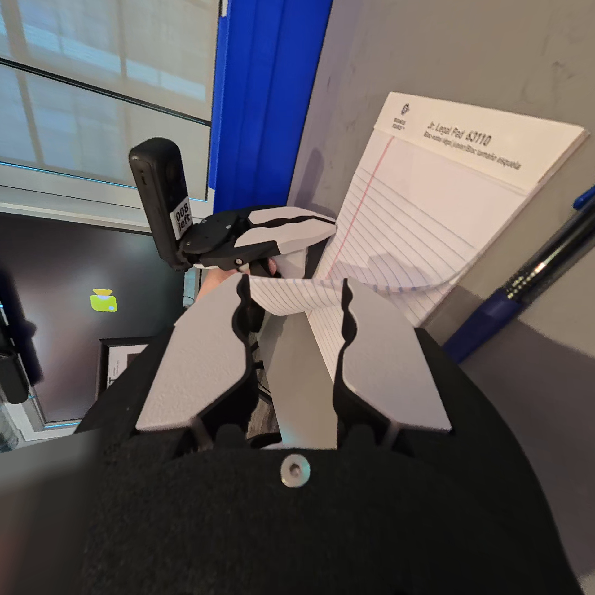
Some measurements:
<question>Estimate how far from the lens point (278, 94) is. (Unit: meters) Number only.</question>
<answer>0.29</answer>
<question>Need depth of point (198, 504) from the camera. (Unit: meters) Number only.</question>
<answer>0.04</answer>
<question>How far does the camera sit from point (77, 260)? (Unit: meters) Number only.</question>
<answer>1.44</answer>
